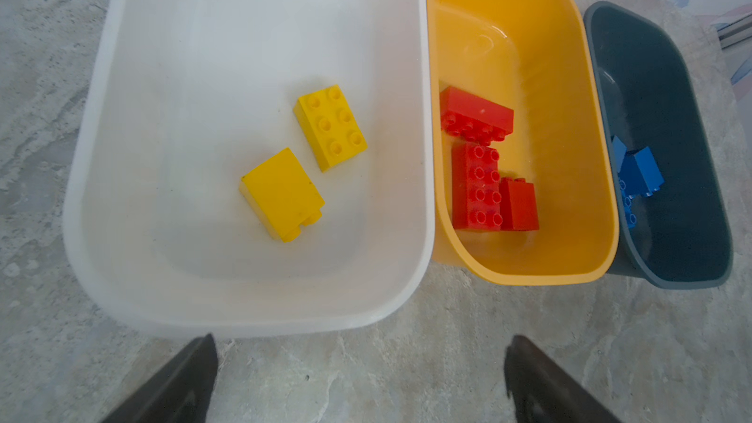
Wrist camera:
Operator: Sweeping a sheet leftward across the whole view, which ends up covered first: the yellow brick near [325, 115] or the small red lego near [476, 120]?
(A) the yellow brick
(B) the small red lego
Robot: B
Operator: If a strip of tape covers one side edge of the picture far enough to hide the yellow brick near [325, 115] but not the small red lego near [476, 120], which edge is it on: right or left?
(A) right
(B) left
Robot: B
